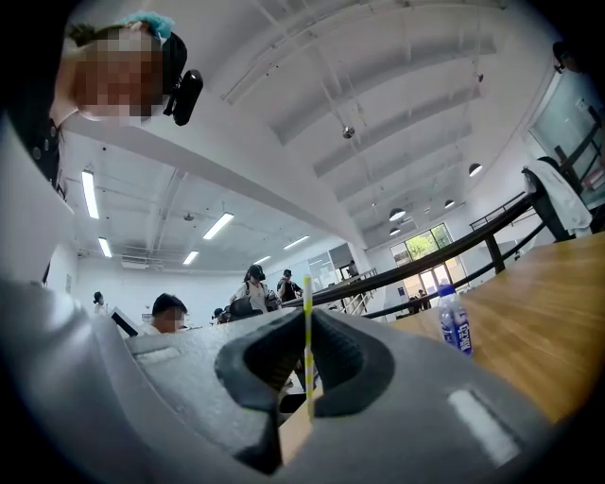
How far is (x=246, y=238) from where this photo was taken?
5665 mm

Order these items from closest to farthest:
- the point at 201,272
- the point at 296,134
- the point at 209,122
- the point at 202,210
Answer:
the point at 209,122, the point at 296,134, the point at 202,210, the point at 201,272

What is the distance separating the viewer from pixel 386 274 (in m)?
0.87

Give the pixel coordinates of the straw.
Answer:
(307,321)

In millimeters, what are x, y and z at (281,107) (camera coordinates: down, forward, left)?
(-2366, 2022, 434)

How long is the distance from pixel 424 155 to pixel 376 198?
2.49 metres

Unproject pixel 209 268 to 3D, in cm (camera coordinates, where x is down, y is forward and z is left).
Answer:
(142.7, 585.1, 446.4)

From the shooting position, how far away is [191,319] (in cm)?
441.8

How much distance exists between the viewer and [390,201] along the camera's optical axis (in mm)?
5740

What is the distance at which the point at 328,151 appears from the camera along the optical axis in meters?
3.39

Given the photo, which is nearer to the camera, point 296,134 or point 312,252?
point 296,134

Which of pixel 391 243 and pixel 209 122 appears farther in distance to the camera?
pixel 391 243

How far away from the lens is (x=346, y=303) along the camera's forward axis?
7.613ft

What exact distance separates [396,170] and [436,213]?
3.95 meters

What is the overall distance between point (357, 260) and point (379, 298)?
1.74 metres

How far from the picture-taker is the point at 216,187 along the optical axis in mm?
3071

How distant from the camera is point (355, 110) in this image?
7.672 feet

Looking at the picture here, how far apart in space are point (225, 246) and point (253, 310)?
210.05 inches

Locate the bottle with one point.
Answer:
[455, 321]
